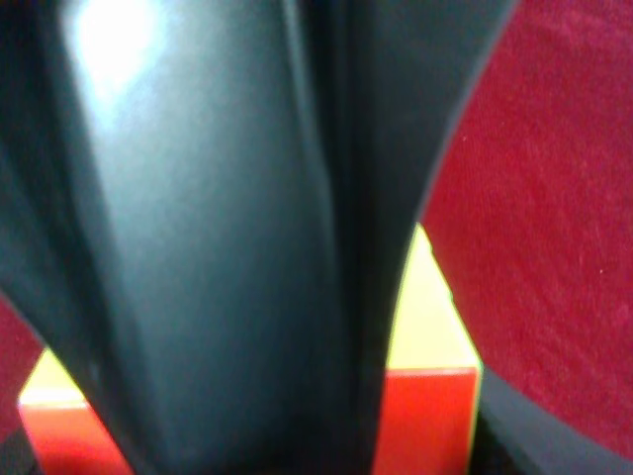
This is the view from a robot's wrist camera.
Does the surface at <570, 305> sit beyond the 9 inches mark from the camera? Yes
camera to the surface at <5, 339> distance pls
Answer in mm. Approximately 302 millimetres
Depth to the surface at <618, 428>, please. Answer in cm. Approximately 29.2 centimetres
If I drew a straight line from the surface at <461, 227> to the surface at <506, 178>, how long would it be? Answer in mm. Approximately 39 millimetres
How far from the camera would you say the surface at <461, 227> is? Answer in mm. Approximately 313 millimetres
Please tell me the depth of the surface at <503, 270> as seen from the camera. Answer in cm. Approximately 30.7 centimetres
